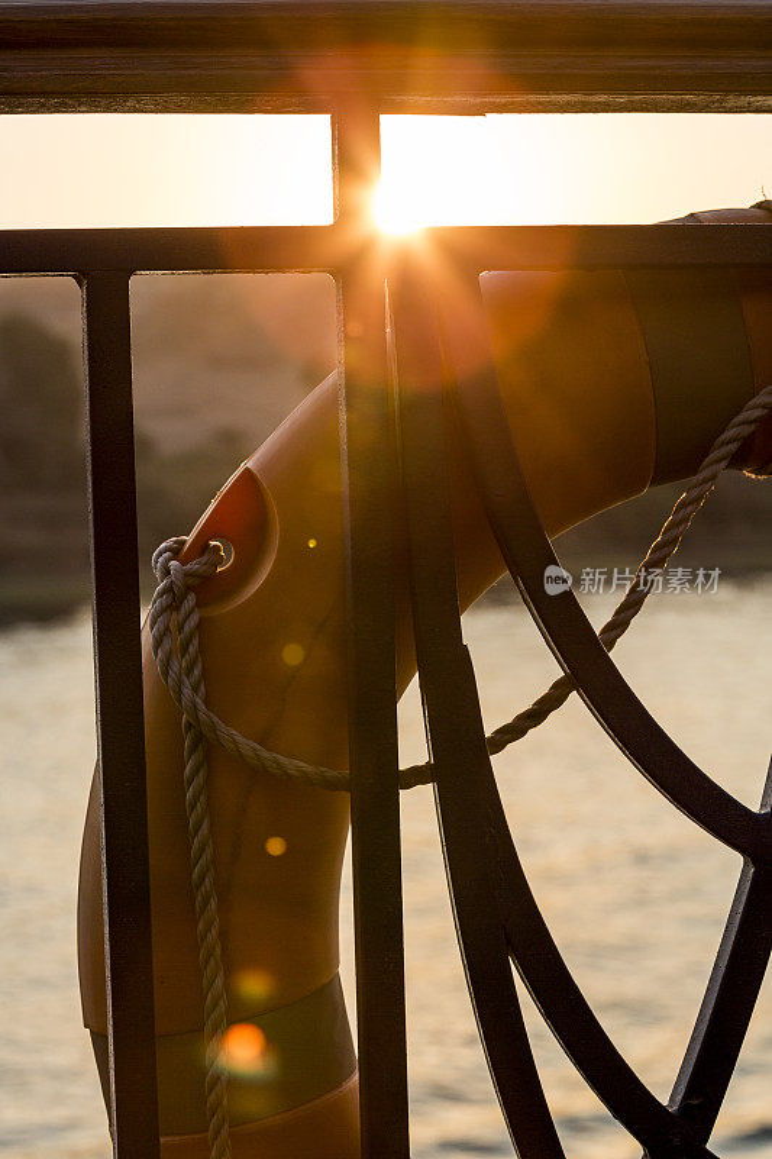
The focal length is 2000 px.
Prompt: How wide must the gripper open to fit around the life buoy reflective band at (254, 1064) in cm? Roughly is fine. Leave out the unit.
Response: 5

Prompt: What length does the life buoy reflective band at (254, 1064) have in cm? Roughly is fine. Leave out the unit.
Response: 12

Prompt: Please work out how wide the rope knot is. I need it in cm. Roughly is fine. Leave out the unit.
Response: 3

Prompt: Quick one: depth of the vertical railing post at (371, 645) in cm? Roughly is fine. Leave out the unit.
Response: 85

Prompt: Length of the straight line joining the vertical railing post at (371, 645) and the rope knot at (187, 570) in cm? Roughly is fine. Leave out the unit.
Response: 11

